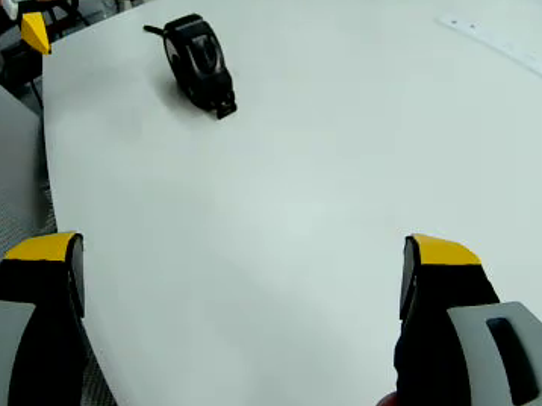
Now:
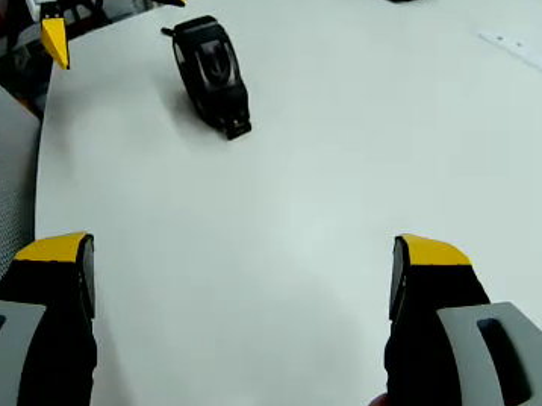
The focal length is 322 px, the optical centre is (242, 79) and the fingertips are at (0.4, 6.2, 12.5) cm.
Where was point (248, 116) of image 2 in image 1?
[233, 98]
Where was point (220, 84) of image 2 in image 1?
[209, 72]
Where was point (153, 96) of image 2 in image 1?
[144, 86]
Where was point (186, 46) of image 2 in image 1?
[179, 41]
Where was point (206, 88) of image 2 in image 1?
[198, 77]
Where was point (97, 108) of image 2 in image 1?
[93, 100]
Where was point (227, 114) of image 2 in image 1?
[217, 98]
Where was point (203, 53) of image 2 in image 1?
[194, 47]
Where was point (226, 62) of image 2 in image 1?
[213, 53]
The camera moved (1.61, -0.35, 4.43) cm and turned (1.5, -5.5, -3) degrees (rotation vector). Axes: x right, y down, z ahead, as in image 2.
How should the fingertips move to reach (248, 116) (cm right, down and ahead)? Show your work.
In image 1: (233, 98)
Lens distortion: small
Corrected for the turn = (233, 98) rotated by (-1.5, 5.5, 3) degrees = (263, 107)
Parallax in x = 263 − 248 = 15 px
Pixels from centre = 263 − 242 = 21 px
Depth = (focal length × move right − pixels from centre × move ahead) ÷ parallax = (322 × 1.61 − 21 × 4.43) ÷ 15 = (518.42 − 93.03) ÷ 15 = 425.39 ÷ 15 = 28.4 cm
Right of the camera = (x − centre x) × depth ÷ focal length = (248 − 242) × 28.4 ÷ 322 = 0.5 cm
Down from the camera = (y − centre y) × depth ÷ focal length = (116 − 79) × 28.4 ÷ 322 = 3.3 cm
Offset = (right, down, depth) − fingertips = (0.5, 3.3, 28.4) − (0.4, 6.2, 12.5) = (0.1, -2.9, 15.9) cm
Would closing now pinch that exact spot? no
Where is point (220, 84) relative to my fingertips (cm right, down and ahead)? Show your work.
In image 1: (209, 72)
Lens distortion: small
Corrected for the turn = (209, 72) rotated by (-1.5, 5.5, 3) degrees = (240, 80)
Parallax in x = 240 − 220 = 20 px
Pixels from centre = 240 − 242 = -2 px
Depth = (focal length × move right − pixels from centre × move ahead) ÷ parallax = (322 × 1.61 − (-2) × 4.43) ÷ 20 = (518.42 − (-8.86)) ÷ 20 = 527.28 ÷ 20 = 26.4 cm
Right of the camera = (x − centre x) × depth ÷ focal length = (220 − 242) × 26.4 ÷ 322 = -1.8 cm
Down from the camera = (y − centre y) × depth ÷ focal length = (84 − 79) × 26.4 ÷ 322 = 0.4 cm
Offset = (right, down, depth) − fingertips = (-1.8, 0.4, 26.4) − (0.4, 6.2, 12.5) = (-2.2, -5.8, 13.9) cm
Would closing now pinch that exact spot? no
